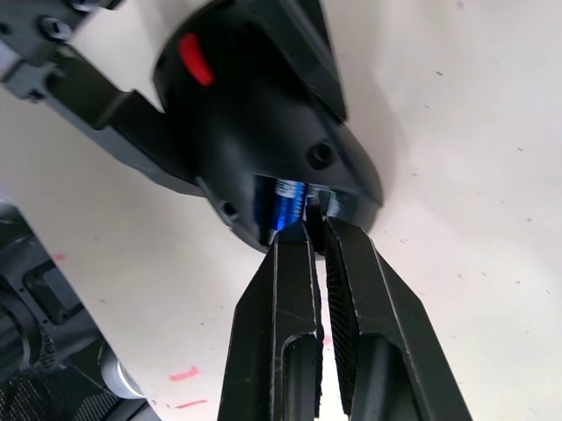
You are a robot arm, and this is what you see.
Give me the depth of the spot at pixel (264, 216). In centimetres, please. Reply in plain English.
In camera coordinates, the spot at pixel (264, 216) has a depth of 12.5 centimeters.
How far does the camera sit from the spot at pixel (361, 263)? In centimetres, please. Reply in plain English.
The distance between the lens and the spot at pixel (361, 263) is 7.3 centimeters.
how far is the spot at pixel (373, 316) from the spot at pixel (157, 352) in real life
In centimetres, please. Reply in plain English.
In the real scene, the spot at pixel (157, 352) and the spot at pixel (373, 316) are separated by 16.7 centimeters, point to point.
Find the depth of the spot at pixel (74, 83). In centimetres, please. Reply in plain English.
In camera coordinates, the spot at pixel (74, 83) has a depth of 10.3 centimeters.
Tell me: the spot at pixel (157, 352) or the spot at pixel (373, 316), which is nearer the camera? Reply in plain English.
In the comparison between the spot at pixel (157, 352) and the spot at pixel (373, 316), the closer to the camera is the spot at pixel (373, 316).
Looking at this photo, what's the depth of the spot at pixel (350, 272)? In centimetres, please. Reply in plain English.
The photo places the spot at pixel (350, 272) at a depth of 7.0 centimeters.
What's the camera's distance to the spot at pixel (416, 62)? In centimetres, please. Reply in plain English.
The distance between the lens and the spot at pixel (416, 62) is 11.6 centimeters.
